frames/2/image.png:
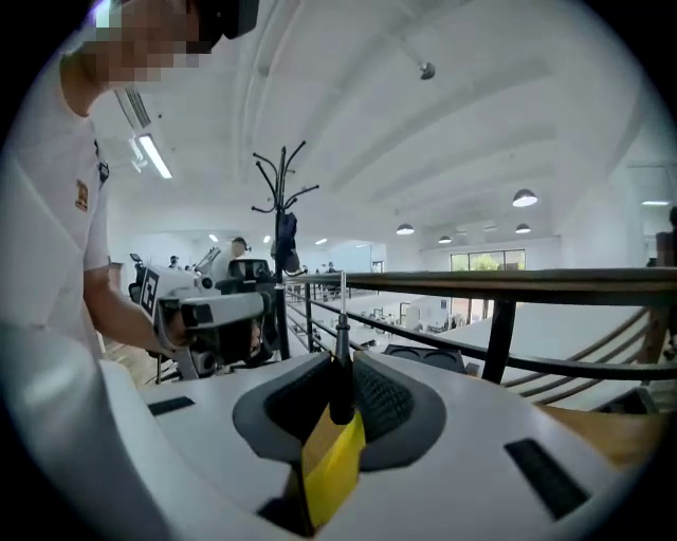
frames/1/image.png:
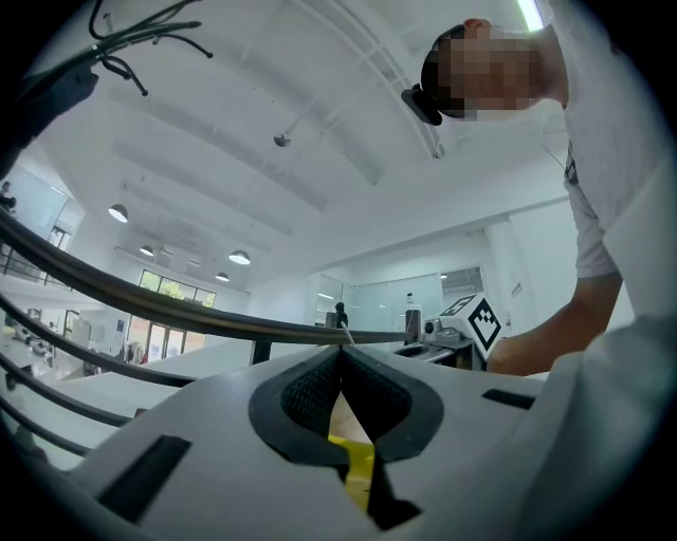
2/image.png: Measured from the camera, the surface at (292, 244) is 84.1 centimeters away.
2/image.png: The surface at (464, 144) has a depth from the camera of 267.2 centimeters.
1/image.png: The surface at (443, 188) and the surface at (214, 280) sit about 907.3 centimeters from each other.
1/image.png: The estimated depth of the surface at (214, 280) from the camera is 650.8 centimeters.
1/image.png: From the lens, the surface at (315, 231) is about 433.8 centimeters away.
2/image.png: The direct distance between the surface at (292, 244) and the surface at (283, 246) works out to 4.8 centimeters.
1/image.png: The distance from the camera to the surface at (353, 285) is 567.1 centimeters.
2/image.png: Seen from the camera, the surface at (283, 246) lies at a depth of 81.3 centimeters.
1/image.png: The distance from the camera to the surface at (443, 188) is 218.9 centimeters.
